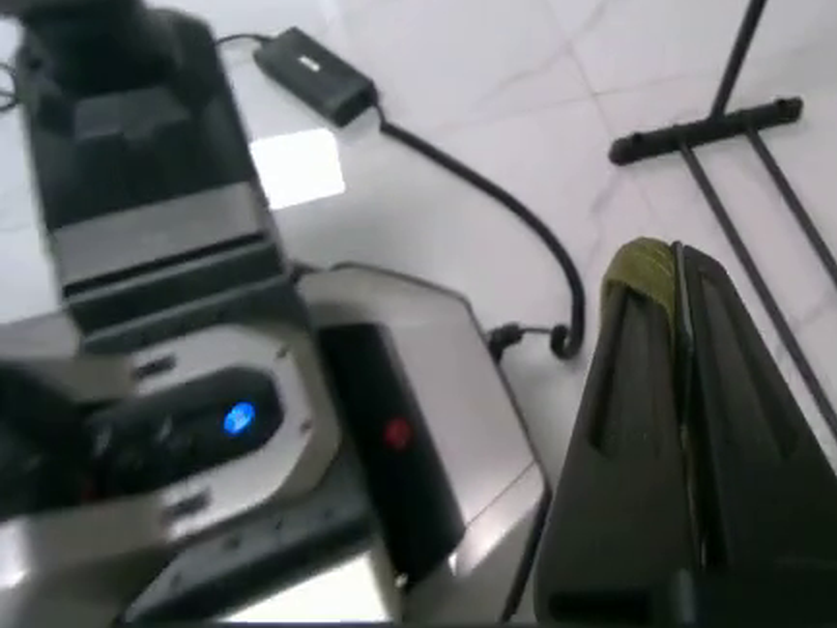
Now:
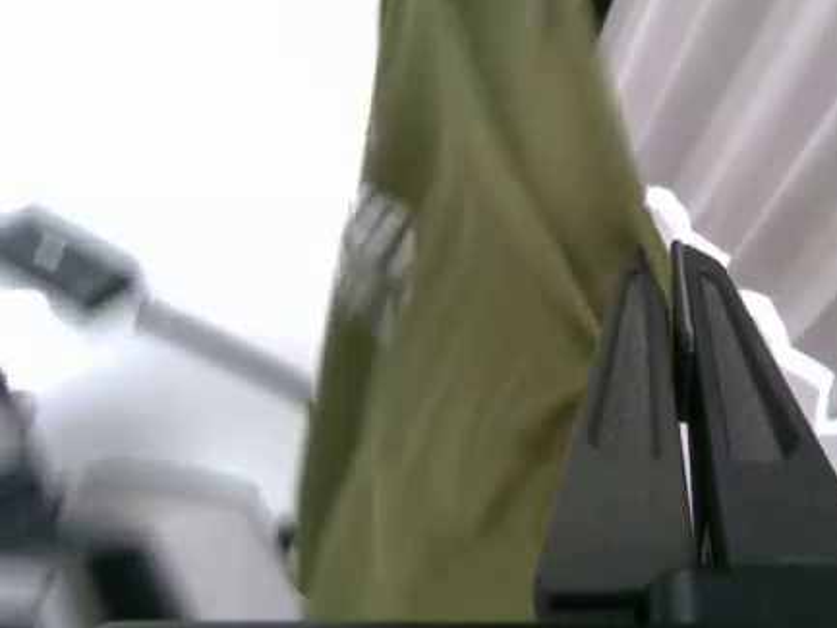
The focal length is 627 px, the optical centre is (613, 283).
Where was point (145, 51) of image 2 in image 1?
out of view
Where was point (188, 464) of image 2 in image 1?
[416, 274]
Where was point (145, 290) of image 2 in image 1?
[379, 110]
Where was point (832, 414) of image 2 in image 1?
out of view
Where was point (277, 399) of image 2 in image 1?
[492, 220]
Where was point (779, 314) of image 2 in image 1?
out of view
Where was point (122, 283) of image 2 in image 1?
[359, 102]
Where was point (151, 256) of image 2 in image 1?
[383, 77]
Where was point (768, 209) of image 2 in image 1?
out of view
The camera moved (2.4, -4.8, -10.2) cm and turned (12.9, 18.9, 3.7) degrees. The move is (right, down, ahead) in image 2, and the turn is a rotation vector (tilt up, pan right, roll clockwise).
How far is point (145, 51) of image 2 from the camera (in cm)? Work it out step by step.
Match in image 1: out of view, so can't triangulate
Estimated depth ≈ 143.2 cm
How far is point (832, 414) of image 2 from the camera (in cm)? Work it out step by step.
Match in image 1: out of view, so can't triangulate
Estimated depth ≈ 144.2 cm
